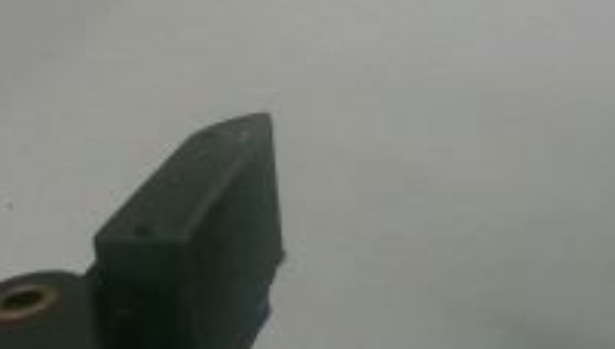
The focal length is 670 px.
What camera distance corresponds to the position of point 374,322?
140 mm

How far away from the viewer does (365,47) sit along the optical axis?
185 millimetres

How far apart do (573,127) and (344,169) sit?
5.8 centimetres

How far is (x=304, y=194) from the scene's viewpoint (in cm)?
16.2

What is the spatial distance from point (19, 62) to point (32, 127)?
0.027 metres

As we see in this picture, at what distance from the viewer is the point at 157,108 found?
188 millimetres

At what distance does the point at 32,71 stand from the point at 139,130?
0.043 metres

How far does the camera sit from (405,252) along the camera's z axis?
0.485 feet

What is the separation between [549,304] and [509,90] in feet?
0.195

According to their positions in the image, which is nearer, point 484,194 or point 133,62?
point 484,194

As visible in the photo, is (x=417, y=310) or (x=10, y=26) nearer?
(x=417, y=310)

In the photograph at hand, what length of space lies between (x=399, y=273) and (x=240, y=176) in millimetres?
68

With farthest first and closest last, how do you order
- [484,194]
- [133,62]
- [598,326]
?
1. [133,62]
2. [484,194]
3. [598,326]

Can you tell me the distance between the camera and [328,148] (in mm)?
168

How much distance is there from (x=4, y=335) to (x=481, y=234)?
102mm

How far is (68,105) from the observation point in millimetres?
196

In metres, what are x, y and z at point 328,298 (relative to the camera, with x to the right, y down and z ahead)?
(0.005, 0.027, 0.146)

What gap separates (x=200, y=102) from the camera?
0.186 meters

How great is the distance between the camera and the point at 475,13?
18.4 cm

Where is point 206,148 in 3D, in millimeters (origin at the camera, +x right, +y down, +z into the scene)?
(-13, -4, 93)

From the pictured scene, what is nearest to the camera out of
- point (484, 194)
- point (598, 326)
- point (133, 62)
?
point (598, 326)

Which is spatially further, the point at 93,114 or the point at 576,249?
the point at 93,114

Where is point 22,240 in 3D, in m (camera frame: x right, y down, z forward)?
(-0.065, 0.015, 0.172)
